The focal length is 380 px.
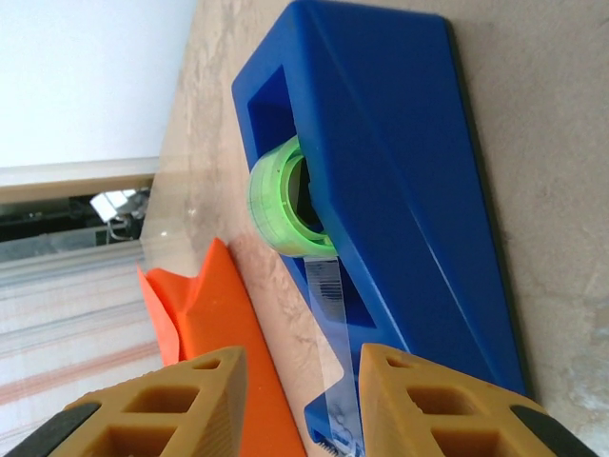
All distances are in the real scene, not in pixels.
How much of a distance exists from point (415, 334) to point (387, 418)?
0.051 m

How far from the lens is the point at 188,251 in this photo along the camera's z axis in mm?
530

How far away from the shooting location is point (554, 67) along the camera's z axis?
11.2 cm

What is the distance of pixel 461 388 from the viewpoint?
0.069m

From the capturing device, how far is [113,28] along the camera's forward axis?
0.403 meters

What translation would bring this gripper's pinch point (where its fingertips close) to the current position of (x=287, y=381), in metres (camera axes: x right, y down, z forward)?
(-0.013, 0.097, 0.221)

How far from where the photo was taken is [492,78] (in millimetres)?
127

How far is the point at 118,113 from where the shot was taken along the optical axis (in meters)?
0.536

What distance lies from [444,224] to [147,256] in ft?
2.846

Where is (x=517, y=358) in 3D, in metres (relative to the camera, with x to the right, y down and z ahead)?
(0.074, 0.046, 0.128)

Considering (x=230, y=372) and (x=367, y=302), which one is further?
(x=367, y=302)

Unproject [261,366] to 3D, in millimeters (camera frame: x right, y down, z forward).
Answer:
(-36, 122, 325)

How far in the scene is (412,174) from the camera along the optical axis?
0.379 ft

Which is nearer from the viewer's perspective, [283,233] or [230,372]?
[230,372]

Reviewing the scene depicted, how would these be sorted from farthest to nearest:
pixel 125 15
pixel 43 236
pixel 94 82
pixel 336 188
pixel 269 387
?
pixel 43 236 → pixel 94 82 → pixel 125 15 → pixel 269 387 → pixel 336 188

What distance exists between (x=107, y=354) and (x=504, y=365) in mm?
923

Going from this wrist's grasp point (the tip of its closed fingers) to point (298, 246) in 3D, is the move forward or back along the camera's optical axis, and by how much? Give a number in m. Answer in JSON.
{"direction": "forward", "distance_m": 0.023}

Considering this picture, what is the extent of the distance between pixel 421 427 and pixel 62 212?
13.181 feet

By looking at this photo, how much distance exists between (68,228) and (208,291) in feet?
12.109

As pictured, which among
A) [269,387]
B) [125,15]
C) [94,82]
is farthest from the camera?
[94,82]

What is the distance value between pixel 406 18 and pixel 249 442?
30.2 cm

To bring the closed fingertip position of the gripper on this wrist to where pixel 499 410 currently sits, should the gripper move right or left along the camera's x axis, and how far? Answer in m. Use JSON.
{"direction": "right", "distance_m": 0.032}

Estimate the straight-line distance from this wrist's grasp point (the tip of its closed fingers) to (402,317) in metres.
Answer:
0.034

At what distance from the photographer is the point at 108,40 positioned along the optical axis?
41.6 cm

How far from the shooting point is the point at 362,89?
0.362 ft

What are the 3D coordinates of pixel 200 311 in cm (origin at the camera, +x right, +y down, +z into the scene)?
(-8.8, 7.4, 32.2)
